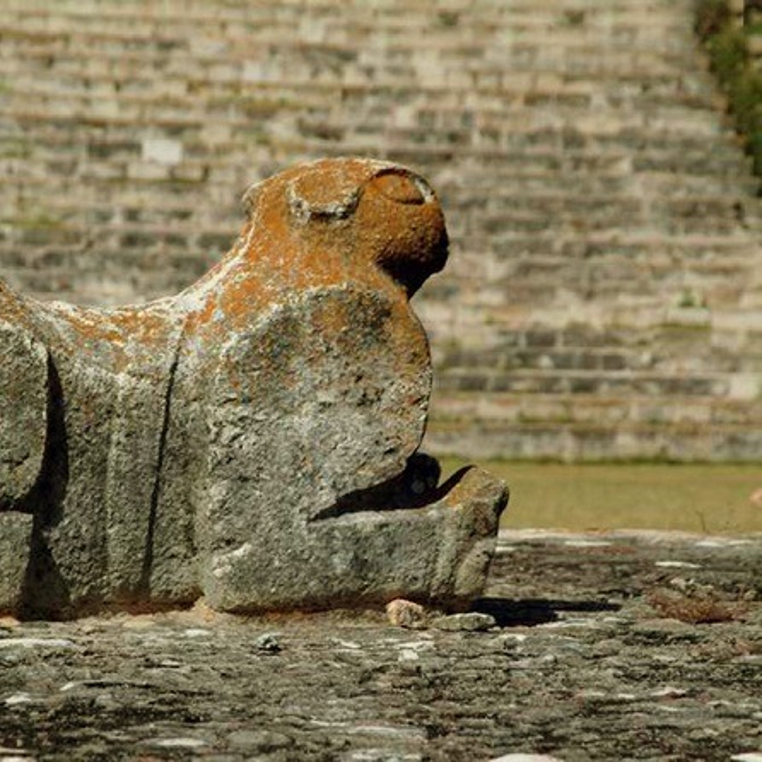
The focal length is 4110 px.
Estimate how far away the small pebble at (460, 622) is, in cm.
1388.3
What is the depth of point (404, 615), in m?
13.859
